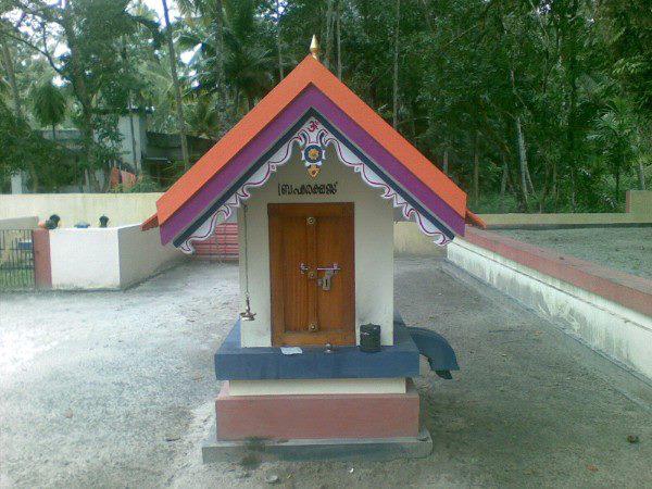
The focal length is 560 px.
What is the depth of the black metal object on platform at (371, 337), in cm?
454.3
